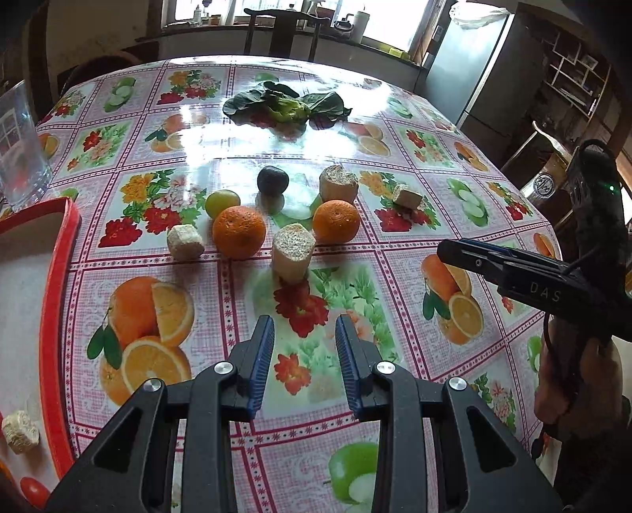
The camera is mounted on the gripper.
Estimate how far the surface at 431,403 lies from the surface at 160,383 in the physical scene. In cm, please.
9.1 cm.
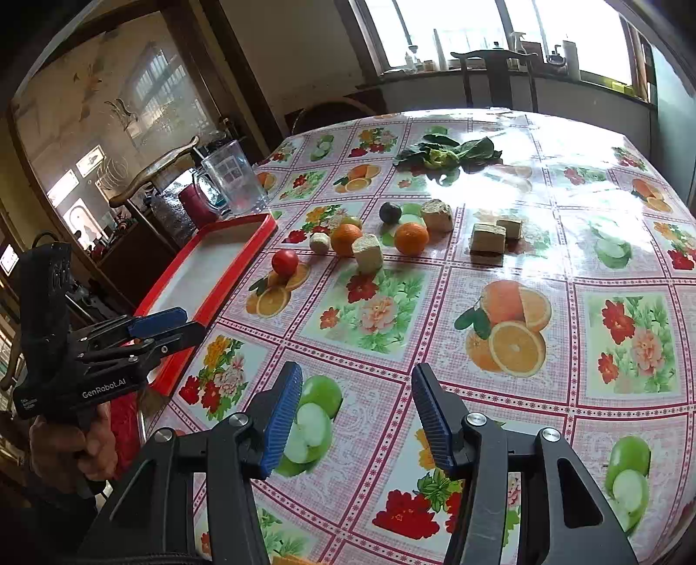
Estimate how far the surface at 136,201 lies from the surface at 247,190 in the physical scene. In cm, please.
119.7 cm.
